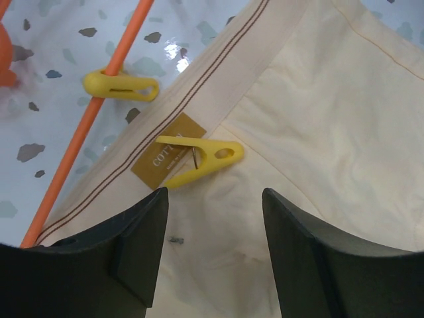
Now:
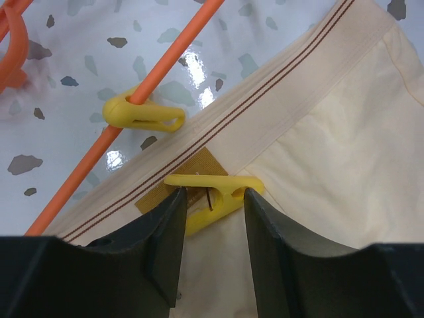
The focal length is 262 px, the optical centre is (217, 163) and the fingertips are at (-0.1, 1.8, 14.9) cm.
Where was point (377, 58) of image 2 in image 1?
[320, 5]
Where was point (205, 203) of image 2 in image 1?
[190, 160]
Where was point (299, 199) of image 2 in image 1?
[272, 142]
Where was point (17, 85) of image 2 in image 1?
[9, 84]
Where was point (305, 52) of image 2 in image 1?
[257, 13]
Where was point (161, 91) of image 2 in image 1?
[134, 67]
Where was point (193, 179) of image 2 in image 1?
[176, 138]
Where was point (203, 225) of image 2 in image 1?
[191, 178]
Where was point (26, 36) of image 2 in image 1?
[8, 41]
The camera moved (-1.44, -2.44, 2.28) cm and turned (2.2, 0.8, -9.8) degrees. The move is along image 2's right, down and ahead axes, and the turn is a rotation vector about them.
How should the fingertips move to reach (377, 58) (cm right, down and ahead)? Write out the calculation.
Same point in image 1: (320, 5)
Lens distortion: small
With the camera's turn undone = (320, 5) rotated by (-2.2, -0.8, 9.8) degrees = (338, 38)
Disparity in x = 338 - 377 = -39 px
Pixels from centre = 338 - 217 = 121 px
Depth = (focal length * move right - pixels from centre * move ahead) / disparity = (262 * (-1.44) - 121 * 2.28) / (-39) = (-377.28 - 275.88) / (-39) = -653.16 / (-39) = 16.7 cm
Right of the camera: about 10.4 cm
Down from the camera: about -6.8 cm
Offset = (right, down, depth) - fingertips = (10.4, -6.8, 16.7) - (-0.1, 1.8, 14.9) = (10.5, -8.6, 1.8) cm
Between the fingers? no
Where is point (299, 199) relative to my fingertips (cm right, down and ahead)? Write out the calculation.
Same point in image 1: (272, 142)
Lens distortion: small
With the camera's turn undone = (272, 142) rotated by (-2.2, -0.8, 9.8) degrees = (270, 161)
Disparity in y = 161 - 199 = -38 px
Pixels from centre = 161 - 163 = -2 px
Depth = (focal length * move down - pixels from centre * move ahead) / disparity = (262 * (-2.44) - (-2) * 2.28) / (-38) = (-639.28 - (-4.56)) / (-38) = -634.72 / (-38) = 16.7 cm
Right of the camera = (x - centre x) * depth / focal length = (299 - 217) * 16.7 / 262 = 5.2 cm
Down from the camera = (y - centre y) * depth / focal length = (199 - 163) * 16.7 / 262 = 2.3 cm
Offset = (right, down, depth) - fingertips = (5.2, 2.3, 16.7) - (-0.1, 1.8, 14.9) = (5.3, 0.5, 1.8) cm
Between the fingers? no
